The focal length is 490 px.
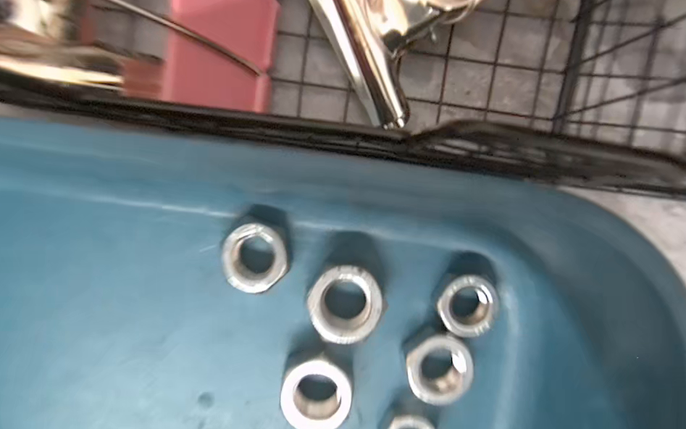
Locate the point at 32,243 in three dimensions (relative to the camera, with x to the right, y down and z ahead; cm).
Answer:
(-11.4, 1.0, 16.9)

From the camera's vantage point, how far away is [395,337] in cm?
17.3

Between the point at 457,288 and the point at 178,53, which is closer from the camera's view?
the point at 178,53

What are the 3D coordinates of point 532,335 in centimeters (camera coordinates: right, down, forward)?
(6.3, 3.9, 16.8)

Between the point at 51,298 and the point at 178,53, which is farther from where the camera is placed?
the point at 51,298

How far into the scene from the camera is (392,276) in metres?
0.17

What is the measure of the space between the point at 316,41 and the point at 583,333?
11.9cm

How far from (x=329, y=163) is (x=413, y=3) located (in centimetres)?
7.2

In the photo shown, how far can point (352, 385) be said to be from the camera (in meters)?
0.17

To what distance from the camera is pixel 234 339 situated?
172 mm

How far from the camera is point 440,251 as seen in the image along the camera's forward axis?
17.0 cm

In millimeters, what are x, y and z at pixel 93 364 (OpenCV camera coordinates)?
(-95, 53, 171)

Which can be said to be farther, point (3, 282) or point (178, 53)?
point (3, 282)

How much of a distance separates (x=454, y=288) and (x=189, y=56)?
0.11 meters

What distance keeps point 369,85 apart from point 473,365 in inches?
3.70

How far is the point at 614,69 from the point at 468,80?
1.81 inches

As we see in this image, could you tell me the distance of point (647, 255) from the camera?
0.364 ft

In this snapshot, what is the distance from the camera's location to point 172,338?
171 mm

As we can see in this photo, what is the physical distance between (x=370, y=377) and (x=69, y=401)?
116 millimetres

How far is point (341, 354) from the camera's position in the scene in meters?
0.17

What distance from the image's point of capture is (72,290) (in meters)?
0.17
